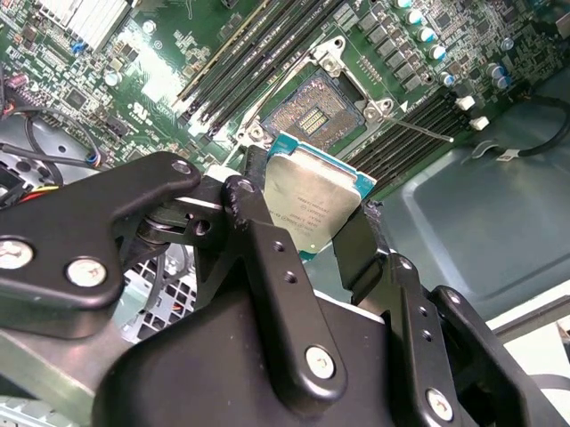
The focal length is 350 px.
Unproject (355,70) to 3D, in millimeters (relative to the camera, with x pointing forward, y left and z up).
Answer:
(241, -50, 97)

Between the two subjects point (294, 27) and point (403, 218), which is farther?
point (403, 218)

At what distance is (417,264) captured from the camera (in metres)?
0.227

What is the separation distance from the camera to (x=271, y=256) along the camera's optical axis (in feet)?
0.266

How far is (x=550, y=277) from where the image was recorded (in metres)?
0.167

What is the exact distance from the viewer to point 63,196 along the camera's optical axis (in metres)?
0.073

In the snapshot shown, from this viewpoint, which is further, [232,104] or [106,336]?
[232,104]

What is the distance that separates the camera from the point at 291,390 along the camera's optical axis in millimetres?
58

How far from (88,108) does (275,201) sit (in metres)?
0.193

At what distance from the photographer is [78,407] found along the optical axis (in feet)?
0.178

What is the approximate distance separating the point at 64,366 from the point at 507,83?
292 mm

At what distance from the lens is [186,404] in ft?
0.171

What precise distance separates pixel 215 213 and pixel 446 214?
18.8 centimetres

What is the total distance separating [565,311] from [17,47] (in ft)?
1.152

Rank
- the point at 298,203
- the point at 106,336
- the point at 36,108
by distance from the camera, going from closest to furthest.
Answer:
the point at 106,336 → the point at 298,203 → the point at 36,108

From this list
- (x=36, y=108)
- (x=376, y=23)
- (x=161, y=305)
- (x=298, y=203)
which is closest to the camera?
(x=298, y=203)

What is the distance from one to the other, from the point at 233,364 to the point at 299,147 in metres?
0.093

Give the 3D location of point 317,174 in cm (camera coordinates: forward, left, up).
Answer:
(13.8, -1.3, 1.4)

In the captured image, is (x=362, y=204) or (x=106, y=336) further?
(x=362, y=204)

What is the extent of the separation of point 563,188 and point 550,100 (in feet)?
0.243

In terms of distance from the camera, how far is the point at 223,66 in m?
0.240

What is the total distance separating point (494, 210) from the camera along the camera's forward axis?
0.703 ft

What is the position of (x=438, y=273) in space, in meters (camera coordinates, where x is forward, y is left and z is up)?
(0.211, -0.093, -0.037)
